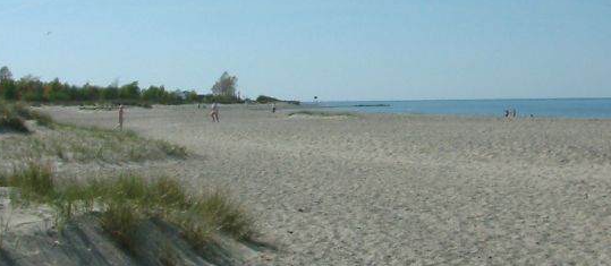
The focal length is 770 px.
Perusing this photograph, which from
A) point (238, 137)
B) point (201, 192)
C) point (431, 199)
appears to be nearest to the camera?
point (201, 192)

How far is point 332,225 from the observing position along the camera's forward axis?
9405mm

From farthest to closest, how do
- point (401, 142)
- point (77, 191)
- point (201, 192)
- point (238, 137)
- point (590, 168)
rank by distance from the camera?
point (238, 137) > point (401, 142) > point (590, 168) > point (201, 192) > point (77, 191)

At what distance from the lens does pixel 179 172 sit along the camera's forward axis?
1546 cm

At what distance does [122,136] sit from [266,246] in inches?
528

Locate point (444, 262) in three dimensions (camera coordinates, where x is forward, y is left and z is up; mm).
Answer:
(7460, -1365, -1266)

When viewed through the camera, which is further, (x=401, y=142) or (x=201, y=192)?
(x=401, y=142)

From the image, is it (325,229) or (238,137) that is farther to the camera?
(238,137)

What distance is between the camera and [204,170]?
16.0 meters

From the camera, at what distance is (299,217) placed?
9.99 metres

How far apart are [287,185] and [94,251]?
22.7 ft

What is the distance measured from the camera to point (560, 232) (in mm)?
8890

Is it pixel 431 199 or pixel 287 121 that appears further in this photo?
pixel 287 121

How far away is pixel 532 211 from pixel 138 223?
5741 mm

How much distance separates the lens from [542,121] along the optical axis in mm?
37107

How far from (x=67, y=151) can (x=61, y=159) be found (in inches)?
30.2

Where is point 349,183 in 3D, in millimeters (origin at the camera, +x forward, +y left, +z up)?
(13620, -788, -904)

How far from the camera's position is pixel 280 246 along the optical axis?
8142 mm

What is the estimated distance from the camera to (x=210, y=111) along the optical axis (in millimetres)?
63363

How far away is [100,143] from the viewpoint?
60.0 ft

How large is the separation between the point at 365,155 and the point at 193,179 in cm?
691

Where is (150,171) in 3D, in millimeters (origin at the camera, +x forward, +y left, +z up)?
(15118, 2960, -738)

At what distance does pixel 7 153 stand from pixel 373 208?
9.50 metres
